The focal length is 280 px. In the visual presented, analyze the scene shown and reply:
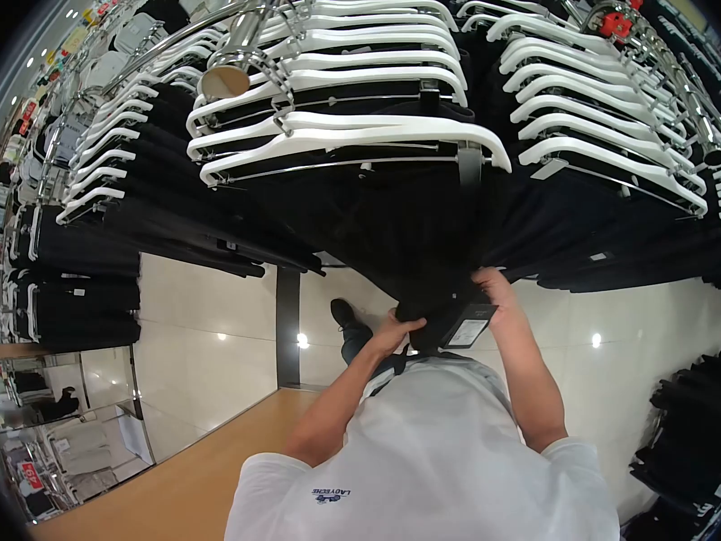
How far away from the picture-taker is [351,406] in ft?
1.54

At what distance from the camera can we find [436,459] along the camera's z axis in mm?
229

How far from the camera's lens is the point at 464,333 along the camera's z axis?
374 mm

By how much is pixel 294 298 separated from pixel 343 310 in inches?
11.60

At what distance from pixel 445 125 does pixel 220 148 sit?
0.28 metres

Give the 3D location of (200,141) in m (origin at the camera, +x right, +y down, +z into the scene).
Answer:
(-0.199, -0.162, 0.274)

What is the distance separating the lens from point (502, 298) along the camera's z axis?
360 mm

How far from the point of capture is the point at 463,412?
1.065ft

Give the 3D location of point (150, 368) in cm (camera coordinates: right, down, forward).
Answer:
(-165.4, 73.7, 160.1)

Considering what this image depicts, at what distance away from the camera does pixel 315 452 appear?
1.275ft

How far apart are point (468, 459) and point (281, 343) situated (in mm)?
1394

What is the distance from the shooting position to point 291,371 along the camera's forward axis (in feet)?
4.75

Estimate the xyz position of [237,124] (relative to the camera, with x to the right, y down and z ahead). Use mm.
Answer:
(-166, -196, 307)

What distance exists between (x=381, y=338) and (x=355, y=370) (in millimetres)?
80

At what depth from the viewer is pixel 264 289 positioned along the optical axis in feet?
4.94

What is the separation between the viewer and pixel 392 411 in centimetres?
38.1
